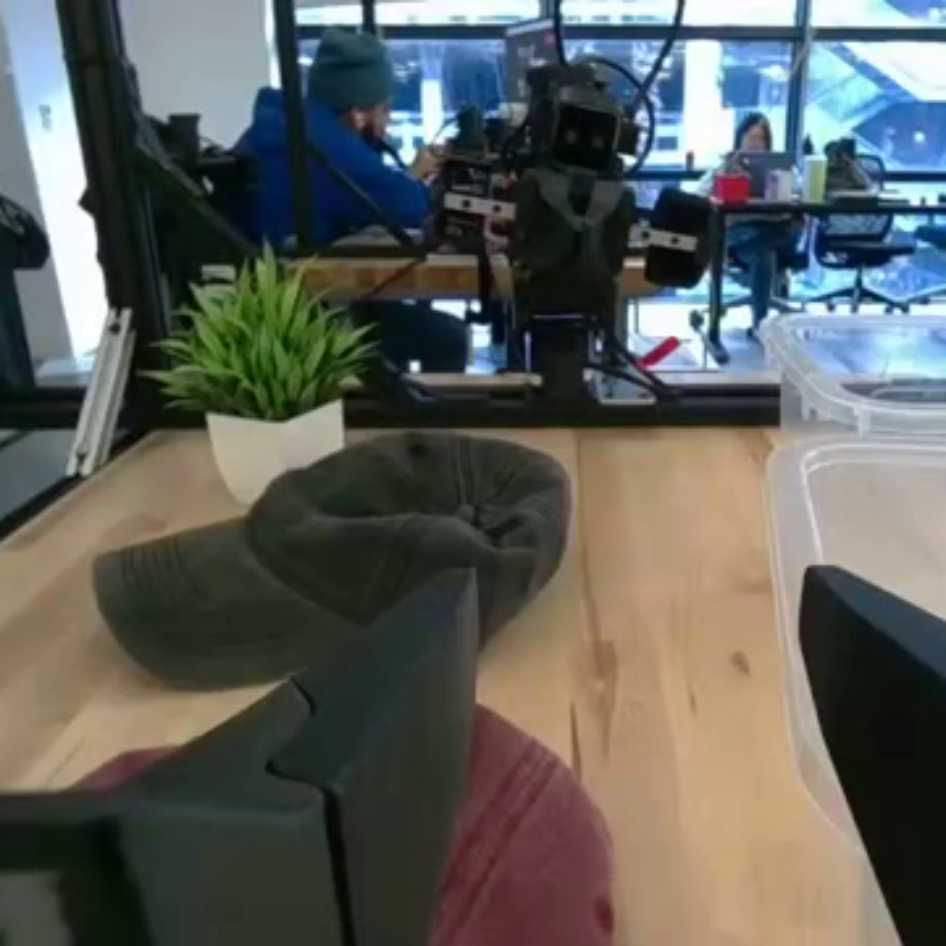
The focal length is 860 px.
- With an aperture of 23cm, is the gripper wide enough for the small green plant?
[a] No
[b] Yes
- [b]
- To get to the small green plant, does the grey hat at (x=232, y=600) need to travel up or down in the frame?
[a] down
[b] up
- [b]
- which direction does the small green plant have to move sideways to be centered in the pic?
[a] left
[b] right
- [b]
